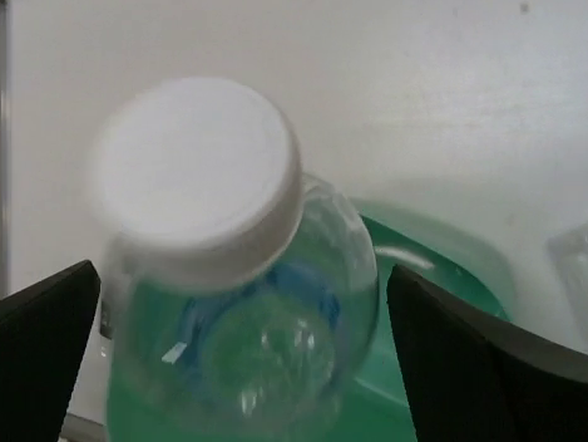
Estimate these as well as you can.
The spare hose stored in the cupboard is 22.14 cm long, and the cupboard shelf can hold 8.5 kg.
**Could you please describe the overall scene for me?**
A clear, bottle-like container with a white top is seen close up and out of focus, between the dark fingers of a gripper. Something green lies beneath it, on a pale, slightly shiny surface. Part of a translucent or greyish object shows at the right edge.

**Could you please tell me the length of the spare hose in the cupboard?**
The spare hose is 22.14 cm long.

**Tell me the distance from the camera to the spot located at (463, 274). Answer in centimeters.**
Looks like 45.2 cm.

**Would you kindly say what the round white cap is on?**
On a clear container

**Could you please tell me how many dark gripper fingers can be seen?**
There are two dark gripper fingers in view.

